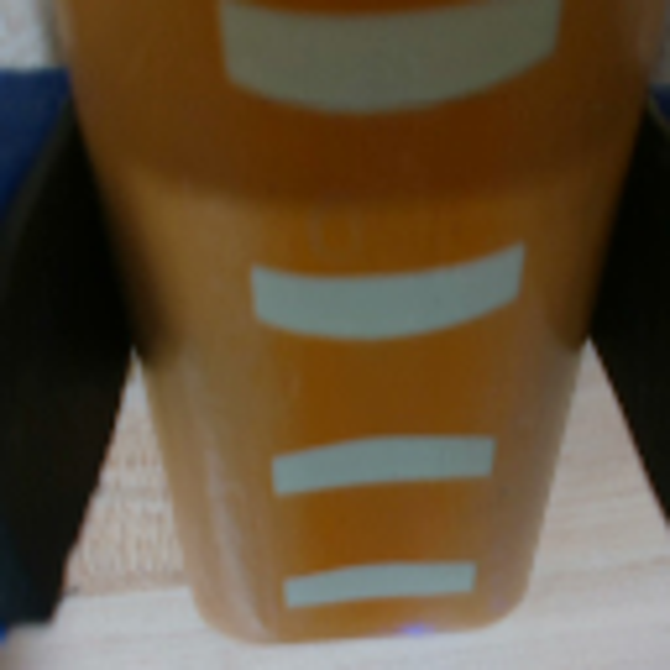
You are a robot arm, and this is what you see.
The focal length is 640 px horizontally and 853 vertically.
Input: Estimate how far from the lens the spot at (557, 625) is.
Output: Around 136 millimeters
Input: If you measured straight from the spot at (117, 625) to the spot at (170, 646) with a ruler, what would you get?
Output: Around 11 millimeters
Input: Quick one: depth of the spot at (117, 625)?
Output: Around 125 millimeters
